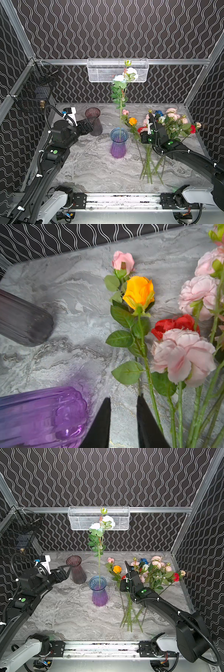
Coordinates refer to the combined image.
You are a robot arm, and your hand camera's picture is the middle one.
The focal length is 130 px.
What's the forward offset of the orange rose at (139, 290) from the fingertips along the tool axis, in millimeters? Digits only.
196

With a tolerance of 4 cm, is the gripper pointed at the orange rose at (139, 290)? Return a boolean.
false

